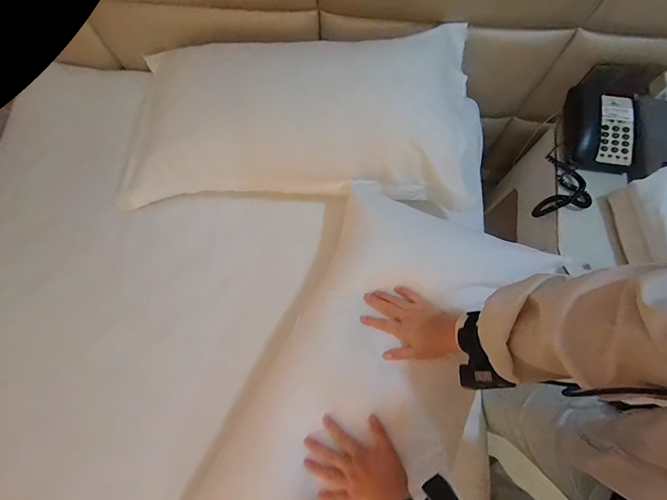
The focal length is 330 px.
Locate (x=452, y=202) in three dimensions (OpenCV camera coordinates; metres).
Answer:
(0.266, -0.106, 0.735)

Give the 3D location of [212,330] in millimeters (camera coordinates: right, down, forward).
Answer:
(-295, 197, 802)

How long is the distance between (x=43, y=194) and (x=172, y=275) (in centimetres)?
38.1

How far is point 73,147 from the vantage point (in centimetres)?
86.6

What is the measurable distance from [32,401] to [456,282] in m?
0.773

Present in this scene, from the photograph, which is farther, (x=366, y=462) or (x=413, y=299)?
(x=413, y=299)

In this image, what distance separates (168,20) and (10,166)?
56.5cm

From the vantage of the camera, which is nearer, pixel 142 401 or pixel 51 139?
pixel 142 401

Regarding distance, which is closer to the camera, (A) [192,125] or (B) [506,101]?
(A) [192,125]

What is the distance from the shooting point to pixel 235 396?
737 mm

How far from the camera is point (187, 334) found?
776 mm

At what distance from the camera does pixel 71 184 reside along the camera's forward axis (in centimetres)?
82.9

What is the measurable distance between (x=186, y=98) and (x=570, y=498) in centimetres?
110.0

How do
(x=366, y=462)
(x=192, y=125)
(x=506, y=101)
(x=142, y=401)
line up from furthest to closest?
1. (x=506, y=101)
2. (x=192, y=125)
3. (x=142, y=401)
4. (x=366, y=462)

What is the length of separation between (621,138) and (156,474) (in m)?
1.234

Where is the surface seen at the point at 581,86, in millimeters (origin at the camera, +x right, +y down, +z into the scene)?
(599, -395, 794)

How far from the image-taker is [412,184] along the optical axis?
29.01 inches

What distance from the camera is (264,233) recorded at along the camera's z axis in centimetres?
86.6

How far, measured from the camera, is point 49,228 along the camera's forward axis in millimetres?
772

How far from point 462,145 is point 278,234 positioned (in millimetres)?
490

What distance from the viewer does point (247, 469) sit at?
0.656 meters

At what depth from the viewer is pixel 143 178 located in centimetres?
83.1

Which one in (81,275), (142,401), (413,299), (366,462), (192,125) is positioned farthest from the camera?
(192,125)
